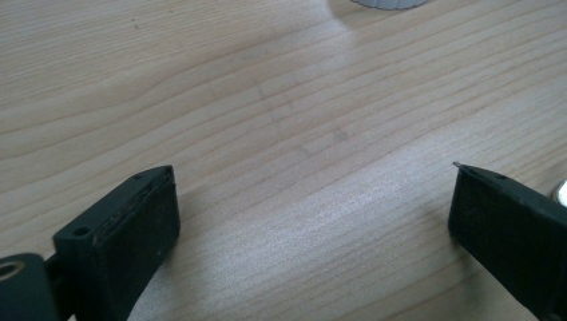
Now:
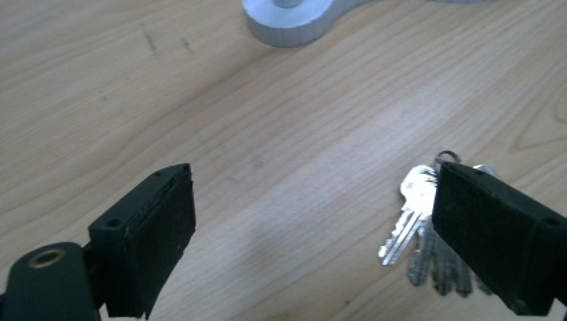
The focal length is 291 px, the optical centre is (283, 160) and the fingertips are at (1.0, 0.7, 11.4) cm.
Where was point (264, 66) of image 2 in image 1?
[350, 24]
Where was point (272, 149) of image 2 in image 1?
[360, 119]
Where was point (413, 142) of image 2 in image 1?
[558, 140]
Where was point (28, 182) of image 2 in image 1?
[5, 110]
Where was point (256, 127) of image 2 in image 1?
[338, 90]
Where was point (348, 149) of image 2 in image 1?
[467, 135]
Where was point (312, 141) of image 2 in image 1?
[416, 118]
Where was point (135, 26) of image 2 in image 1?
out of view
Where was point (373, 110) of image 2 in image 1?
[497, 94]
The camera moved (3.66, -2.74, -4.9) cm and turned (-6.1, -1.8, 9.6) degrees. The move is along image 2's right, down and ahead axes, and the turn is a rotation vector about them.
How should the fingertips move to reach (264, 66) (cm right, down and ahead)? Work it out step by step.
Match in image 1: (350, 24)
Lens distortion: small
Without the rotation = (350, 24) rotated by (6.1, 1.8, -9.6) degrees = (336, -28)
Shift in y = -28 - 66 = -94 px
Pixels from centre = -28 - 160 = -188 px
Depth = (focal length · move down - pixels from centre · move ahead) / shift = (291 · (-2.74) - (-188) · (-4.9)) / (-94) = (-797.34 - 921.2) / (-94) = -1718.54 / (-94) = 18.3 cm
Right of the camera = (x - centre x) · depth / focal length = (264 - 283) · 18.3 / 291 = -1.2 cm
Down from the camera = (y - centre y) · depth / focal length = (66 - 160) · 18.3 / 291 = -5.9 cm
From the fingertips = (right, down, depth) - fingertips = (-1.2, -5.9, 18.3) - (1.0, 0.7, 11.4) = (-2.2, -6.6, 6.9) cm
Would closing now pinch that exact spot? no
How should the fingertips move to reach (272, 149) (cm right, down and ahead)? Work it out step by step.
Match in image 1: (360, 119)
Lens distortion: small
Without the rotation = (360, 119) rotated by (6.1, 1.8, -9.6) degrees = (361, 73)
Shift in x = 361 - 272 = 89 px
Pixels from centre = 361 - 283 = 78 px
Depth = (focal length · move right - pixels from centre · move ahead) / shift = (291 · 3.66 - 78 · (-4.9)) / 89 = (1065.06 - (-382.2)) / 89 = 1447.26 / 89 = 16.3 cm
Right of the camera = (x - centre x) · depth / focal length = (272 - 283) · 16.3 / 291 = -0.6 cm
Down from the camera = (y - centre y) · depth / focal length = (149 - 160) · 16.3 / 291 = -0.6 cm
From the fingertips = (right, down, depth) - fingertips = (-0.6, -0.6, 16.3) - (1.0, 0.7, 11.4) = (-1.6, -1.3, 4.9) cm
Would closing now pinch that exact spot? no
